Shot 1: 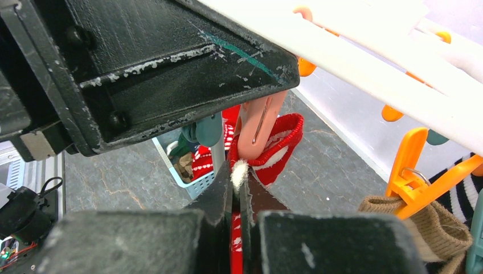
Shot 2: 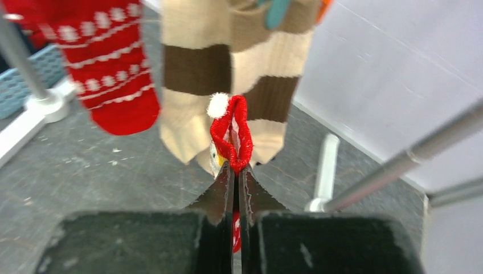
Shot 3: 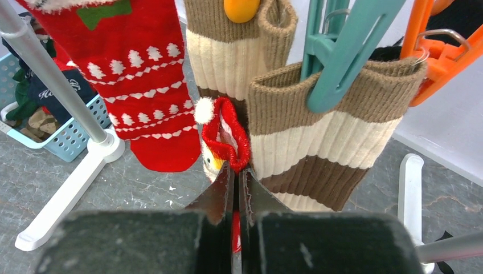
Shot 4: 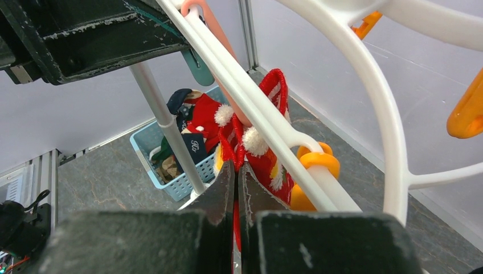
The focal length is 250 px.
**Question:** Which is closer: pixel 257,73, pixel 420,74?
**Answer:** Pixel 420,74

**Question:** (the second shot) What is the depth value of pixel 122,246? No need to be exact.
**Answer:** 3 cm

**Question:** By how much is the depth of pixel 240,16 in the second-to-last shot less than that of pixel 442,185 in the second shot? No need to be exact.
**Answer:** 47 cm

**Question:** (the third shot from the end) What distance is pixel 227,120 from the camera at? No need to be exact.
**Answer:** 15 cm

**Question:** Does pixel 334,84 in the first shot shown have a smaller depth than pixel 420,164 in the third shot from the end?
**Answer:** No

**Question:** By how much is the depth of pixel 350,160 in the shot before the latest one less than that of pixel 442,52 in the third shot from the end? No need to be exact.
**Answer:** 29 cm

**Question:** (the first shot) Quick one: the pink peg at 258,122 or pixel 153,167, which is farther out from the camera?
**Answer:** Pixel 153,167

